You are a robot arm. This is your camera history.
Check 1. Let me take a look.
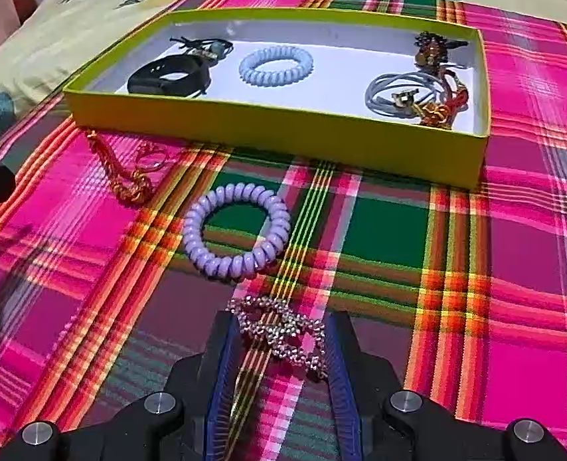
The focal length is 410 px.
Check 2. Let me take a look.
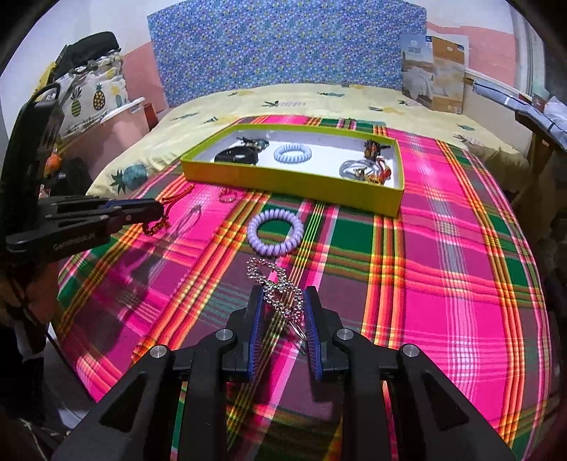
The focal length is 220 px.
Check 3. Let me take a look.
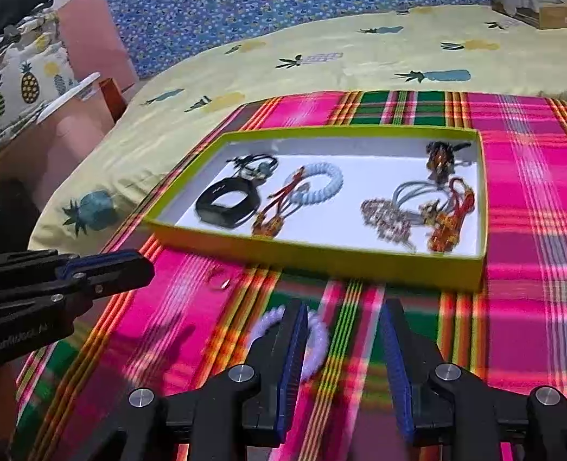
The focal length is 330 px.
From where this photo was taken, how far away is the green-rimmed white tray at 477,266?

16.5 centimeters

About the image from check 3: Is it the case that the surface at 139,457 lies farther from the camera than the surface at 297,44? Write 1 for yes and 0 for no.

0

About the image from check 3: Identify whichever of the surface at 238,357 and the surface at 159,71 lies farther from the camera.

the surface at 159,71

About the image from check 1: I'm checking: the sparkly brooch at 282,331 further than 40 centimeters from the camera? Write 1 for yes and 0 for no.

0

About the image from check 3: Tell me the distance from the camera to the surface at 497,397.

6.3 centimeters

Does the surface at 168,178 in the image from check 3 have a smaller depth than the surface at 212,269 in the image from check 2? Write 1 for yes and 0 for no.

0

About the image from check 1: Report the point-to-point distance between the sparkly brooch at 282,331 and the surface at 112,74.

26.3 centimeters

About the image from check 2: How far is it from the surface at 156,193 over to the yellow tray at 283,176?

18.9 centimeters

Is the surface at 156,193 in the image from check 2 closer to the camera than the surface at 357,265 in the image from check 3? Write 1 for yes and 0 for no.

0

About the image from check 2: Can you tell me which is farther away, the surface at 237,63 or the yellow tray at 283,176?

the surface at 237,63

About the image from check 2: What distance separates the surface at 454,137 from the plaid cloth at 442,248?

78.2 centimeters

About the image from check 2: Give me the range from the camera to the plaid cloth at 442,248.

17.0 centimeters

